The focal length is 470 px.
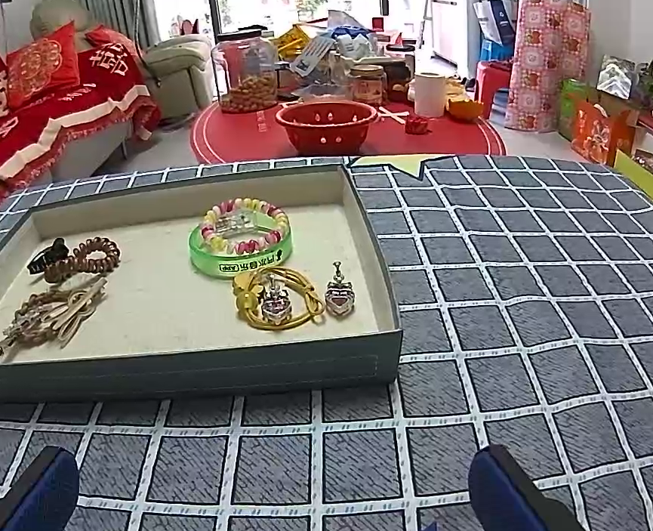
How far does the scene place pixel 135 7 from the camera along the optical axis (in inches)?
108.09

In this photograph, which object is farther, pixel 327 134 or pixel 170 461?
pixel 327 134

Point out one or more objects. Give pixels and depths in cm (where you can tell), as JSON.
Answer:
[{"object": "grey-green tray", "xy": [164, 375], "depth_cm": 21.2}, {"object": "bead bracelet", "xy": [239, 240]}, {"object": "braided brown bracelet", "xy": [63, 270]}, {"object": "red round table", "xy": [408, 142], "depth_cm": 88.2}]

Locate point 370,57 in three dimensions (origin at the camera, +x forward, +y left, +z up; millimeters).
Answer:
(1211, -134, 585)

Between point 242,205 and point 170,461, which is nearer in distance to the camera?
point 170,461

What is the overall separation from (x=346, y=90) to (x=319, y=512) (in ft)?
3.597

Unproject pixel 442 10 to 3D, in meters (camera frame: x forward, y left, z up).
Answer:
(3.756, -1.123, 2.372)

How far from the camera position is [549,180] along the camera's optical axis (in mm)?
446

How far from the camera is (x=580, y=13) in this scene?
1926 mm

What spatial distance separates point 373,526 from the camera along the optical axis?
0.545 feet

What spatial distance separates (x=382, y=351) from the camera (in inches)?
8.52

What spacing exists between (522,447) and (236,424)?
0.454ft

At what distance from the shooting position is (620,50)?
81.74 inches

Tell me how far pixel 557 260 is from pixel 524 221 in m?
0.058

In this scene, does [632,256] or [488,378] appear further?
[632,256]

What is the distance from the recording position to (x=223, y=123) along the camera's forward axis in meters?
1.061

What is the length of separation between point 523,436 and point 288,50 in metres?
1.466

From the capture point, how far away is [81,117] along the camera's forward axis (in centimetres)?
150.7
